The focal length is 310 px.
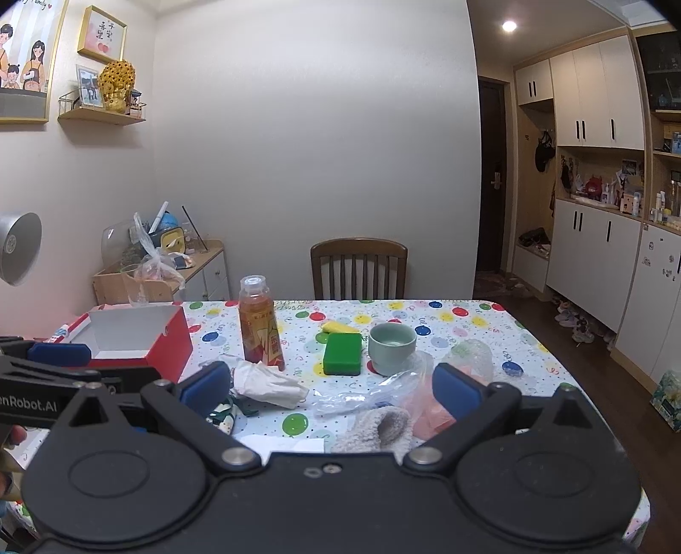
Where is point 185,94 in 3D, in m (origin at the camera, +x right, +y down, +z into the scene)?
(-0.733, -0.965, 1.226)

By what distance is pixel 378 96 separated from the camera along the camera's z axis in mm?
1273

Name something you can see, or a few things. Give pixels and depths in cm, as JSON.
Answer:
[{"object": "red box", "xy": [140, 341], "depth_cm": 64.6}, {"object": "knitted cloth", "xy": [377, 428], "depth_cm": 35.9}]

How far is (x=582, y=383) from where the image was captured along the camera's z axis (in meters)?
1.43

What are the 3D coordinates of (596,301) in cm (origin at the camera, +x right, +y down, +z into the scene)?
(198.6, 8.3, 179.0)

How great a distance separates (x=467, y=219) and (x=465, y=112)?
553 millimetres

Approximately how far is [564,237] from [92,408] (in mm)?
2930

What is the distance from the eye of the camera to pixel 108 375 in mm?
127

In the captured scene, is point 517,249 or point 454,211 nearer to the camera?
point 454,211

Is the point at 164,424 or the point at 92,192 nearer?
the point at 164,424

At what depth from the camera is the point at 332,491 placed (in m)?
0.05

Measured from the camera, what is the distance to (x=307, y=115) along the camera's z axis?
4.278ft

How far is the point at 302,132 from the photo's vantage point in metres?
1.33

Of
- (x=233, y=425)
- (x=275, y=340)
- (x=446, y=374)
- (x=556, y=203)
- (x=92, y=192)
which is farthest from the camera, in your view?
(x=556, y=203)

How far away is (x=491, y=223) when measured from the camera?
3038mm

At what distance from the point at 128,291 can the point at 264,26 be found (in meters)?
1.35

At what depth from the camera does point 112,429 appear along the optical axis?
0.05m

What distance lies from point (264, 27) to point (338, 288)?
1400 mm
